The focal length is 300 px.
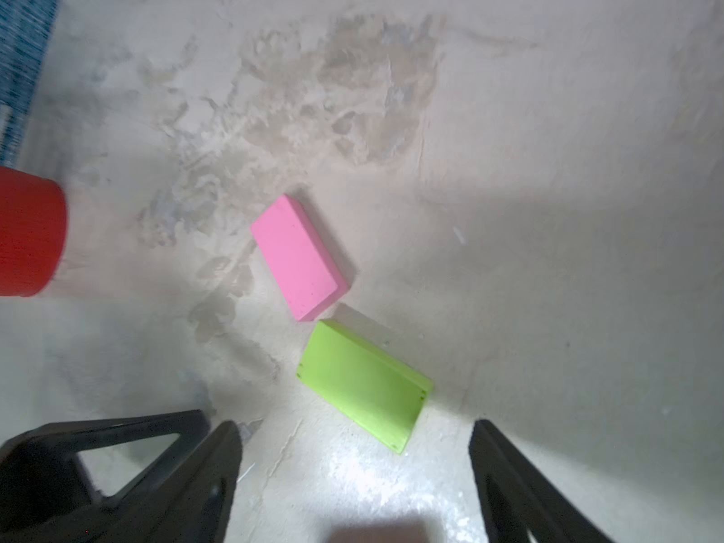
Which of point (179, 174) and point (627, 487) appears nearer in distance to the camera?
point (627, 487)

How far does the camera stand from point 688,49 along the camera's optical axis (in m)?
0.125

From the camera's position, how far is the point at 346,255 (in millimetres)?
166

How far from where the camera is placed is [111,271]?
0.774 ft

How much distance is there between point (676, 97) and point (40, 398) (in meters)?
0.449

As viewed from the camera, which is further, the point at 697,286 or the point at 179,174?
the point at 179,174

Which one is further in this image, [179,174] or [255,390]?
[179,174]

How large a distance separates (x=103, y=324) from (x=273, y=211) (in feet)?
0.589

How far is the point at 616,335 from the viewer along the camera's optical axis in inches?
4.80

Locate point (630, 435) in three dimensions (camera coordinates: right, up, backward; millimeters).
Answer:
(101, -57, -117)

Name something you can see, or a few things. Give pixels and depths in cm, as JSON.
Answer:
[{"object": "lime green block", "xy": [365, 383], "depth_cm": 13.9}, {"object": "pink block", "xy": [300, 256], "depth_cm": 15.9}]

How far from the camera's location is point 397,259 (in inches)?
6.15

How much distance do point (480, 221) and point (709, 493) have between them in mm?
119

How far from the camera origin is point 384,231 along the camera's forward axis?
0.160 meters

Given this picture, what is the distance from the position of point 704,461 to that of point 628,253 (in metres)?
0.071

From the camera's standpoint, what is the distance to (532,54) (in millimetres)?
145

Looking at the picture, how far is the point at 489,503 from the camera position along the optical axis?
8.5 cm

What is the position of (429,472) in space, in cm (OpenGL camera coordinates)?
(3.1, -8.5, -14.0)
